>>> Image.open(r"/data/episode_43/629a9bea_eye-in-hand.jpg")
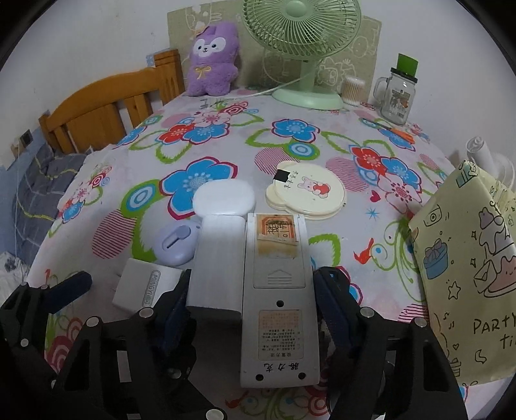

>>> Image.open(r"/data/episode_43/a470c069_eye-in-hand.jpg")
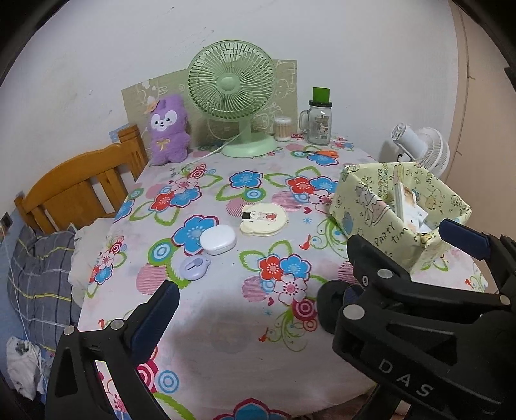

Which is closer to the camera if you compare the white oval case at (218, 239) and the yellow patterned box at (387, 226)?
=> yellow patterned box
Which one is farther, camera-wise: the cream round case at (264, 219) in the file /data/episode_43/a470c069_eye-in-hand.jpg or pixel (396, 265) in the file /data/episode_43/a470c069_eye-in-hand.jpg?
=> cream round case at (264, 219) in the file /data/episode_43/a470c069_eye-in-hand.jpg
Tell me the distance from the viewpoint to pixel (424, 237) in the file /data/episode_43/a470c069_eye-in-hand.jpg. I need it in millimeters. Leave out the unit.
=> 147
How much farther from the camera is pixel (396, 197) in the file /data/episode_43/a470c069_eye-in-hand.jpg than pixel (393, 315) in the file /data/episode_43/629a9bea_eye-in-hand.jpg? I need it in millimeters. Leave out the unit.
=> 152
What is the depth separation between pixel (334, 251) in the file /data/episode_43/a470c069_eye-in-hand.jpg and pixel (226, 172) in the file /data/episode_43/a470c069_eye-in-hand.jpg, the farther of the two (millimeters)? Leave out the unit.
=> 191
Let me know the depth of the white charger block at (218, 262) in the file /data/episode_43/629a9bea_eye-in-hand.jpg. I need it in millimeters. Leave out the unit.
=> 103
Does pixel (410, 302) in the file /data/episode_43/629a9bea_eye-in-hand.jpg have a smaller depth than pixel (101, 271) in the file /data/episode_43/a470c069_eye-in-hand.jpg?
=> Yes
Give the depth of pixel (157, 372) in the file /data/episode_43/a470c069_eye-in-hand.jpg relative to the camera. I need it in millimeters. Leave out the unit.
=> 156
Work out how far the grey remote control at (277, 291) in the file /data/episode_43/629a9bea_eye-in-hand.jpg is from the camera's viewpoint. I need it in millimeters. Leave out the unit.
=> 105
